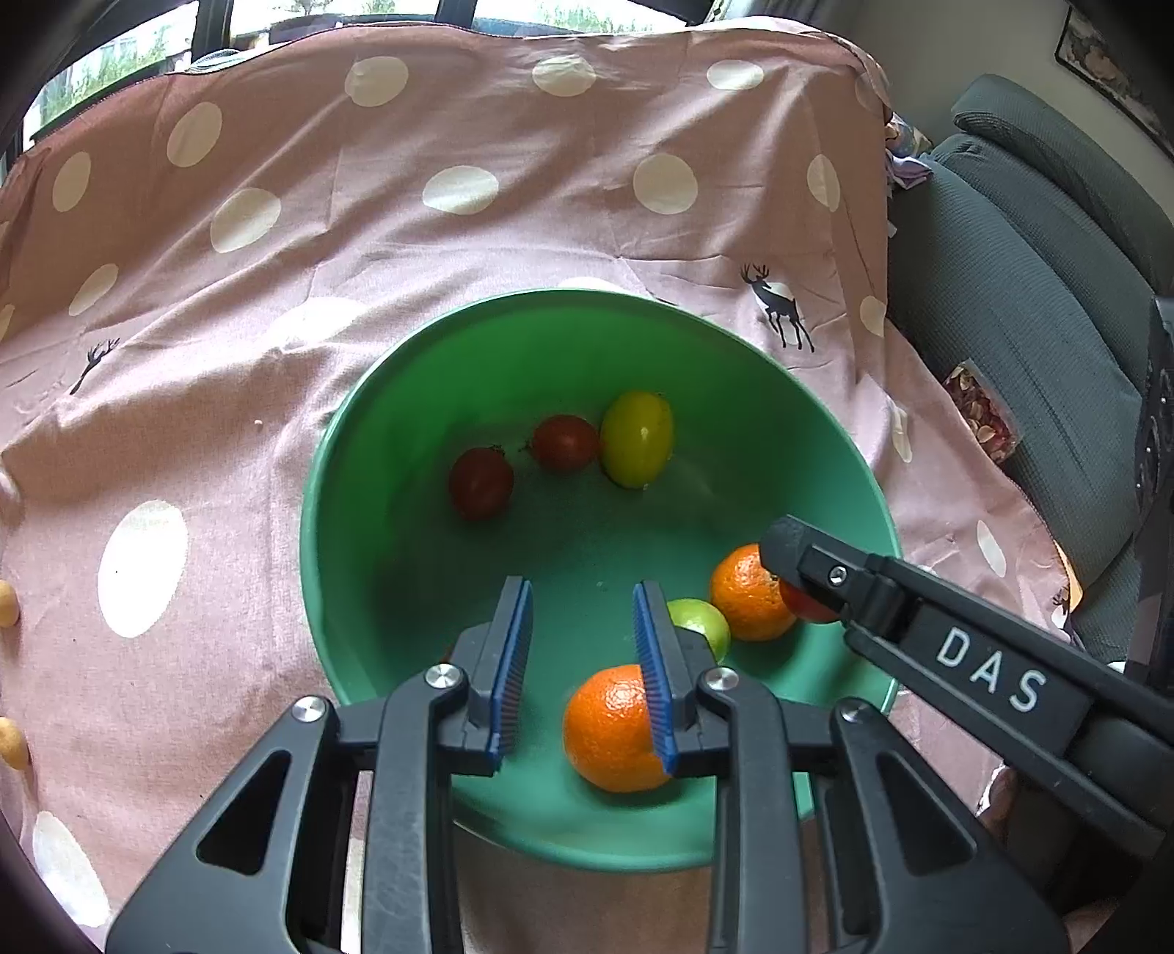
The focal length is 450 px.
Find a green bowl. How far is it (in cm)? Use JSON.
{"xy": [317, 528], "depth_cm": 9.4}
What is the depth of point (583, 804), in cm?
12.0
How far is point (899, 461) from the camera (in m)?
0.347
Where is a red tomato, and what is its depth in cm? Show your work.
Pixel: (564, 440)
Endpoints: (529, 444), (599, 444)
Apparent size = 599 - 529 = 70 px
Real size ~ 3.3 cm
Depth = focal length * real size / apparent size = 450 * 3.3 / 70 = 21.2 cm
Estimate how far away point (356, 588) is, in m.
0.115
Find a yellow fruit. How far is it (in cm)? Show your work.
Pixel: (636, 437)
Endpoints: (637, 391), (637, 489)
Apparent size = 489 - 391 = 98 px
Real size ~ 4.7 cm
Depth = focal length * real size / apparent size = 450 * 4.7 / 98 = 21.6 cm
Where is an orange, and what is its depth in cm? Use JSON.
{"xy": [612, 725], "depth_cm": 12.3}
